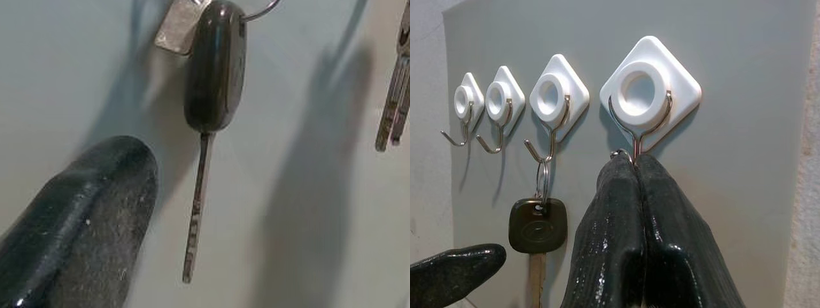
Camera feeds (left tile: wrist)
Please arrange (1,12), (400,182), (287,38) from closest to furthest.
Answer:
(1,12)
(287,38)
(400,182)

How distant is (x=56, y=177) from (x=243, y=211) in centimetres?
8.9

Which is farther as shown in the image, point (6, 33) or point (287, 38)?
point (287, 38)

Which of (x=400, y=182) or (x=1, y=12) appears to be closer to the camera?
(x=1, y=12)

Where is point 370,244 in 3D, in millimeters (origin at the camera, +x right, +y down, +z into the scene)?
(71, 39, 196)

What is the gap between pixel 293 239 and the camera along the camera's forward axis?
17.5 cm

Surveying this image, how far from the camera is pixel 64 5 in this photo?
117 millimetres

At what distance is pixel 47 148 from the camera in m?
0.128

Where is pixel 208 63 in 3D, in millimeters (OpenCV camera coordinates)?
(1, -21, 110)

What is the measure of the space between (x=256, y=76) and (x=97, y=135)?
0.165ft

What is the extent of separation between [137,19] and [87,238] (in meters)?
0.072

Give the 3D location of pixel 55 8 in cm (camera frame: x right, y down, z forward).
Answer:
(-3.6, -3.5, 11.7)

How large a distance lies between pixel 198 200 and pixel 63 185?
6.0 cm

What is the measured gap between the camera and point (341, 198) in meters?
0.179

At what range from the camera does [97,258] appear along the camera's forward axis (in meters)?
0.075

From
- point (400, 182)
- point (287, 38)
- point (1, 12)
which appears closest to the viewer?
point (1, 12)

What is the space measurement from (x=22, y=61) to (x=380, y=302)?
0.601ft

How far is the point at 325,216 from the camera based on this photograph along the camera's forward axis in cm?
17.8

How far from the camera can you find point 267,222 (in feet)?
0.546

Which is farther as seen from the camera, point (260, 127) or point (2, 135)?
point (260, 127)

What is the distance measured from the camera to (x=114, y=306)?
8.5cm

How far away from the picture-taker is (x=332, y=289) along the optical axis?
7.69 inches
